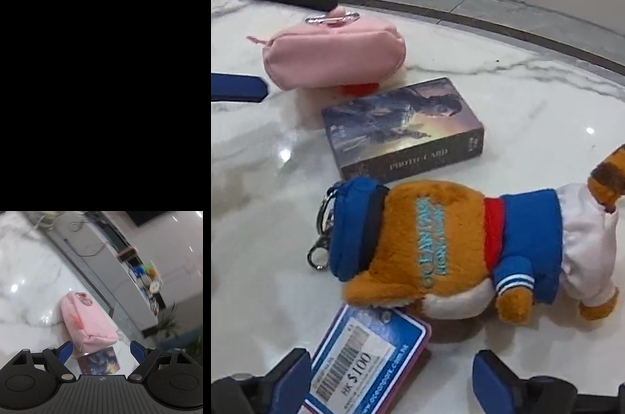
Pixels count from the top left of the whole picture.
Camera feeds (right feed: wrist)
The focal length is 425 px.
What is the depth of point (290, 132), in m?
0.283
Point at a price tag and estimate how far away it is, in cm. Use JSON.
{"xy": [367, 375], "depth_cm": 17.0}
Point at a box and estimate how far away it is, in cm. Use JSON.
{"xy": [407, 127], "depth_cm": 23.9}
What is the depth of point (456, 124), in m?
0.237
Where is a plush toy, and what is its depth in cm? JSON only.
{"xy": [469, 245], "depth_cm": 16.3}
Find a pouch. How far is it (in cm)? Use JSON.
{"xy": [339, 51], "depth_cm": 23.6}
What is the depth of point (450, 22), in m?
1.083
